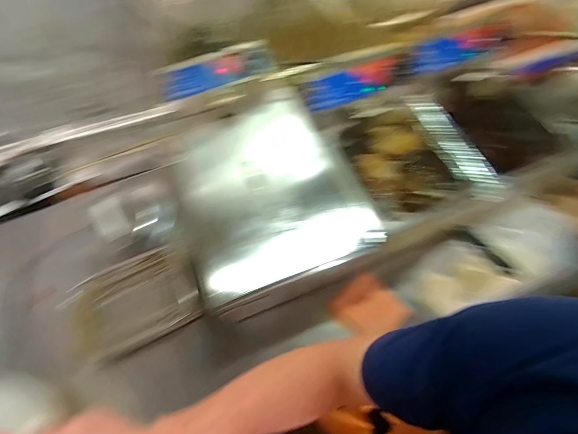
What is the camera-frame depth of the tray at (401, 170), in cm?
77.5
